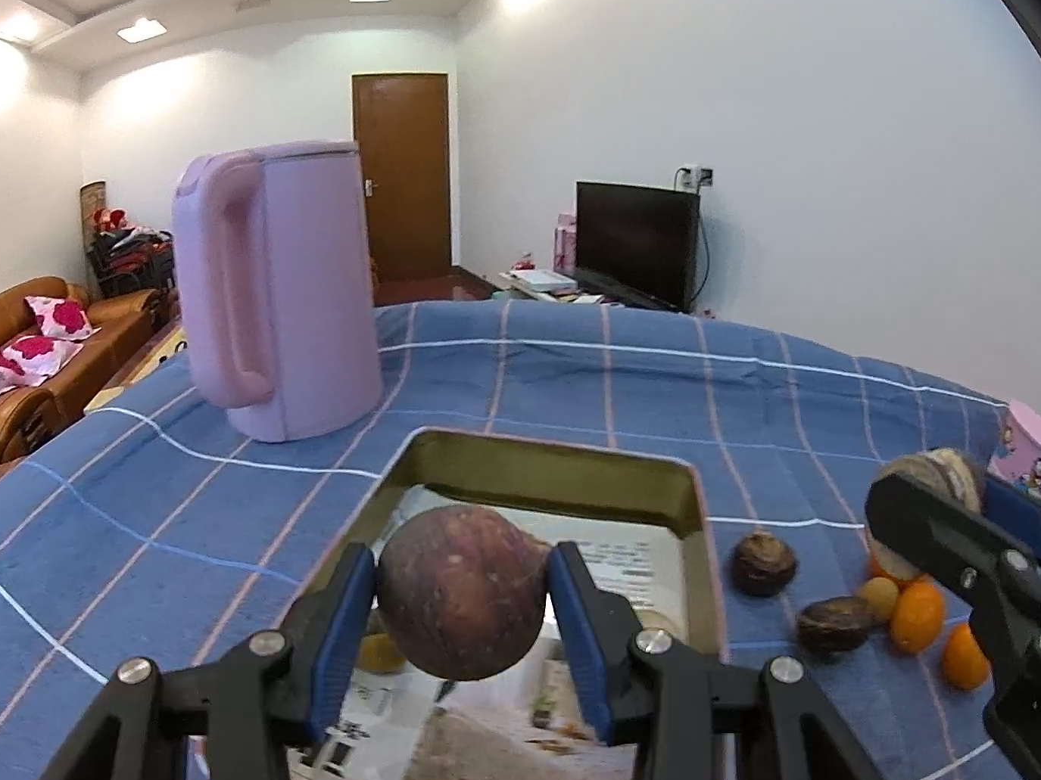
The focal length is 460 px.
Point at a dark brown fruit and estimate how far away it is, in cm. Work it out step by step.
Location: (458, 576)
Opposite edges: (377, 588), (544, 597)
Apparent span = sqrt((544 - 377)**2 + (597 - 588)**2) = 167 px
True span ~ 4.2 cm
Distance = focal length * true span / apparent span = 460 * 4.2 / 167 = 11.6 cm
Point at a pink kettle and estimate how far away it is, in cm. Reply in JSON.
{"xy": [273, 279], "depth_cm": 27.2}
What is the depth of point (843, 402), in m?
0.32
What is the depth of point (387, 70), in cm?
317.2
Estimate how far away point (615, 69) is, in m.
1.56
